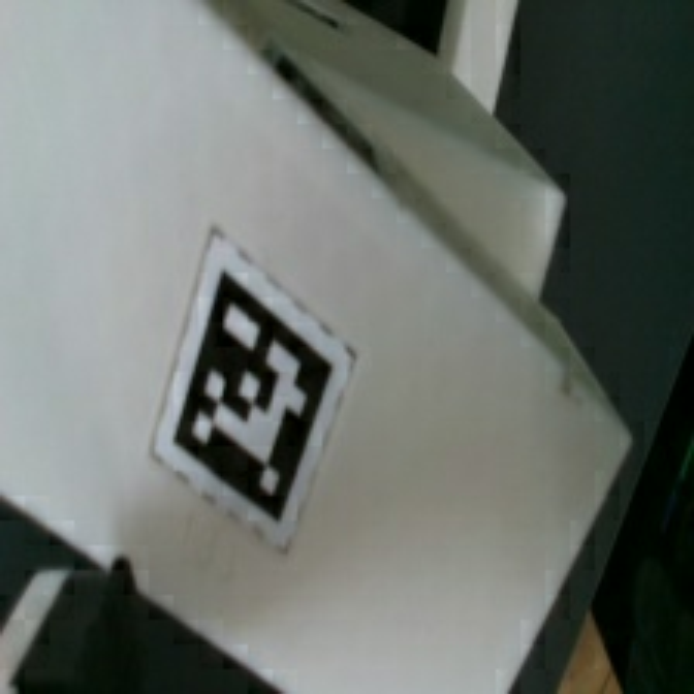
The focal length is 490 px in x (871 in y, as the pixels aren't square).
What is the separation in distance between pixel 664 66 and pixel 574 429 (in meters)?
0.21

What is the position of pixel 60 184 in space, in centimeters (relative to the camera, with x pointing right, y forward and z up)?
(-4.2, 7.0, 1.3)

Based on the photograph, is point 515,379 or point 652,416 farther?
point 652,416

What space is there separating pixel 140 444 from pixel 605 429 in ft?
0.26

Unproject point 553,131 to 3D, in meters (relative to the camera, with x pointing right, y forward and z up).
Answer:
(0.099, 0.241, 0.058)

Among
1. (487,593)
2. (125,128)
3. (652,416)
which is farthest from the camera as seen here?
(652,416)

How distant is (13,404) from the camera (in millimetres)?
77

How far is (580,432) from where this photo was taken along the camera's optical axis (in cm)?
8.4

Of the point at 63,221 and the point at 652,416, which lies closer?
the point at 63,221

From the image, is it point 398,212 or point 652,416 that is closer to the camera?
point 398,212

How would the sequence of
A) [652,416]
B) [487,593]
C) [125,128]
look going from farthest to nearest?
[652,416]
[487,593]
[125,128]

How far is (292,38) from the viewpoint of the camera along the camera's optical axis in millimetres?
100

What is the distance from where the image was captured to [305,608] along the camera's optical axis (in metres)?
0.09

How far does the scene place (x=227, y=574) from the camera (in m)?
0.09

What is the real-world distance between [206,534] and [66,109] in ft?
0.14

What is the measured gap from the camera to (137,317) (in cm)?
7.5

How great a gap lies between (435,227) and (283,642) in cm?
5.0

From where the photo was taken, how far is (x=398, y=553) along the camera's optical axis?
0.09 m

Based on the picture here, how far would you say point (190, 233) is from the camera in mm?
73

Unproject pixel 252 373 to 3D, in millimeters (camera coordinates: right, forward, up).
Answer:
(-16, 79, -3)

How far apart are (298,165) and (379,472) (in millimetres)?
32

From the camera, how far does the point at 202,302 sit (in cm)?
7.5
